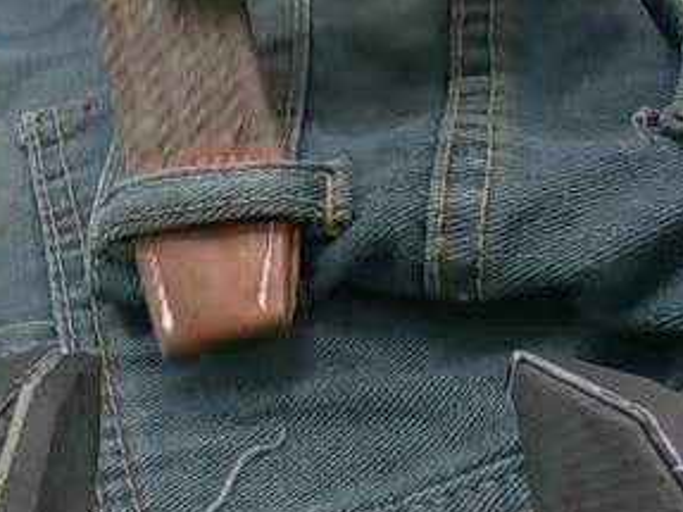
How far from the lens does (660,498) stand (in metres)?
0.070

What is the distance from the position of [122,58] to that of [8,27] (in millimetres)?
97

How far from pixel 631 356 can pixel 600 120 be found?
0.161ft

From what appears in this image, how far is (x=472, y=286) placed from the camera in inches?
6.60

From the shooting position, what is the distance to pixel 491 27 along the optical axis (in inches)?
8.31

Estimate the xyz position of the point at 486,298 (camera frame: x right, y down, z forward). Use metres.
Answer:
(0.026, 0.008, 0.175)

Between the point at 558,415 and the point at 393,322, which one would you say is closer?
the point at 558,415

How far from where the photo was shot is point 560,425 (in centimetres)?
8.9

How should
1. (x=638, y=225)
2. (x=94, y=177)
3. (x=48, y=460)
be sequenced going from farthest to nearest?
(x=94, y=177) > (x=638, y=225) > (x=48, y=460)

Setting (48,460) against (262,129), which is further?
(262,129)

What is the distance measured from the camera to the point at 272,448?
165 millimetres

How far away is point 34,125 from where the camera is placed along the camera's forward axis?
242mm

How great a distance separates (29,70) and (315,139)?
104 mm

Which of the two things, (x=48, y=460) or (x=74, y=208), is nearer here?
(x=48, y=460)

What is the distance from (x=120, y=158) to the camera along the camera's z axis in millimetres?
190

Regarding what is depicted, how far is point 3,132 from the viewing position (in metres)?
0.243

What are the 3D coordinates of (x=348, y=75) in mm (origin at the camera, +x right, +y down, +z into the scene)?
(1, -39, 211)

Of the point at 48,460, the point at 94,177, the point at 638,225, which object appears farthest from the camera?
the point at 94,177

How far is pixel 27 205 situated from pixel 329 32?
8.2 cm

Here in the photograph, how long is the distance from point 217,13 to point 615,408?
14.0 centimetres

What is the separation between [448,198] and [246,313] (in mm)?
41

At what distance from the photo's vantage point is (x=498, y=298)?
0.175 metres

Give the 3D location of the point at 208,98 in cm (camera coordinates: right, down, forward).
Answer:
(-2.7, -3.0, 18.8)
